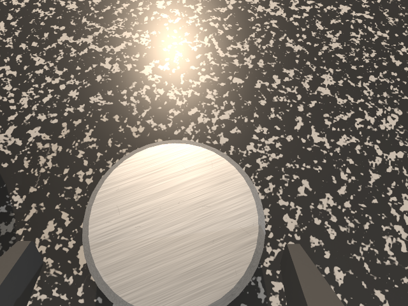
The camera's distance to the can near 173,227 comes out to 13.6 cm.
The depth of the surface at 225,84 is 21.3 cm.
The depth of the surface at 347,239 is 17.1 cm.
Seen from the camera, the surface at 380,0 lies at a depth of 25.3 cm.
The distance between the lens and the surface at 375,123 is 20.4 cm.
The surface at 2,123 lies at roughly 19.5 cm from the camera.
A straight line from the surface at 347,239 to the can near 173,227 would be 10.2 cm long.
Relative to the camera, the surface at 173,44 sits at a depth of 22.7 cm.
